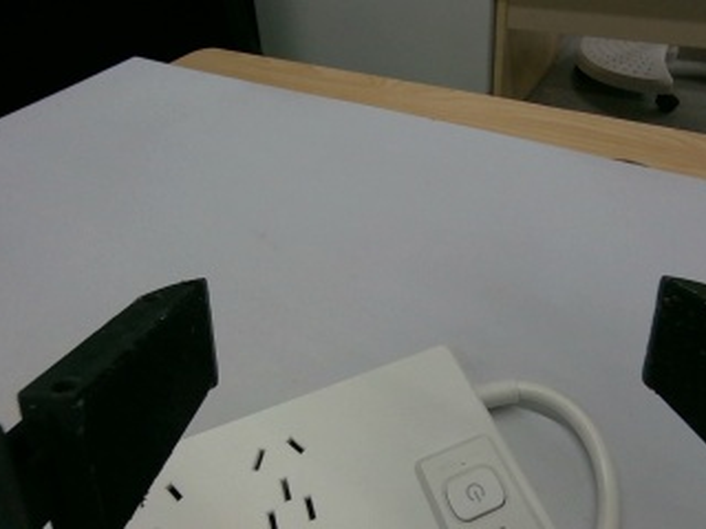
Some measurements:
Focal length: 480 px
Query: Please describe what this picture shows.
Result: The picture shows a white power strip with a power button and a cable lying on a pale-covered table, with the dark jaws of a gripper visible on either side.
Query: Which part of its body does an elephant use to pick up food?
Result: Its trunk
Query: From this vantage point, how far off is the spot at (58, 214)?
Result: 356 mm
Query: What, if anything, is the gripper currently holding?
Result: Nothing
Query: Estimate how far from the lens the spot at (56, 135) is.
Result: 458 mm
Query: is the power button at (471, 492) further away than 65 mm from cam
Yes or no?
Result: yes
Query: As seen in the photo, which lies farther from the camera: the spot at (234, 444) or the spot at (471, 173)?
Result: the spot at (471, 173)
